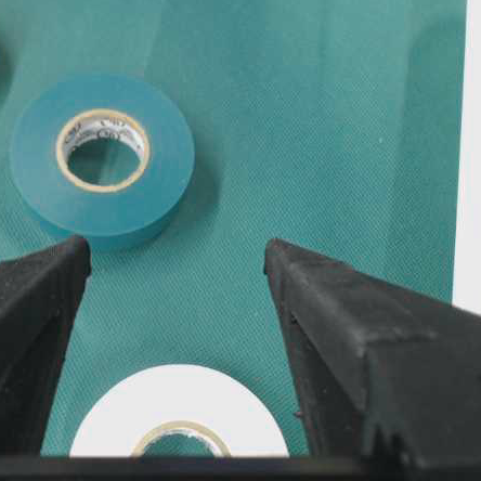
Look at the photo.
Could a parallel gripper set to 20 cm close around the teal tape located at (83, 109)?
Yep
